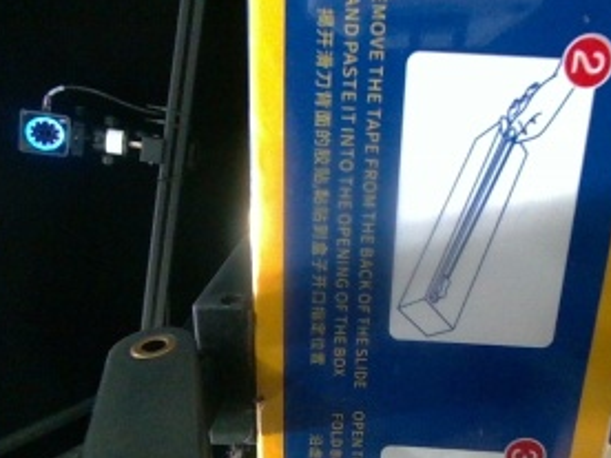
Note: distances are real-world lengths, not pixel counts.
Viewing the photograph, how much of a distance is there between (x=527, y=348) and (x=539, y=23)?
45 millimetres

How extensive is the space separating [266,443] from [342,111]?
55 millimetres

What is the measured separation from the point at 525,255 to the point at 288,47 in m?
0.043

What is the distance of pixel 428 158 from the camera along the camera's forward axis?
0.064 meters

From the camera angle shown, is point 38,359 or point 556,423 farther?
point 38,359

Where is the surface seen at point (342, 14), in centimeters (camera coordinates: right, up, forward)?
(0.5, 2.7, 6.1)

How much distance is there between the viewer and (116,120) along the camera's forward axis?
0.929 meters

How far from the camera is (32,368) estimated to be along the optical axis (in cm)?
96.3

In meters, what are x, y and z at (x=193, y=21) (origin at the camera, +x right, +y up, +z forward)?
(-0.192, 0.366, 0.883)

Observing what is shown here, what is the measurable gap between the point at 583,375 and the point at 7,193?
0.984 meters

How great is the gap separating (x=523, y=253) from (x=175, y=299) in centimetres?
99.0

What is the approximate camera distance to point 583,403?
69 millimetres

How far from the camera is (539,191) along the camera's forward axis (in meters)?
0.063

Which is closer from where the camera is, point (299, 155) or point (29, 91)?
point (299, 155)

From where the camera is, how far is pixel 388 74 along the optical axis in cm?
6.2

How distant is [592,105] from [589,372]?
4.0cm

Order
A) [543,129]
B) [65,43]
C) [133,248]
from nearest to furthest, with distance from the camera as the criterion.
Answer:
[543,129] < [65,43] < [133,248]

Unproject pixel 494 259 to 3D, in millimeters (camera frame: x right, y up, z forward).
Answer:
(27, -4, 66)

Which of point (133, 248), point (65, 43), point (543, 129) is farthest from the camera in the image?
point (133, 248)

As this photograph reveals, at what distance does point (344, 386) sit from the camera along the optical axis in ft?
0.246

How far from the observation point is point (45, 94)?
0.876m

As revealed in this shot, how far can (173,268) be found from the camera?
98.6cm

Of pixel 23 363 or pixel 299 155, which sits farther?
pixel 23 363
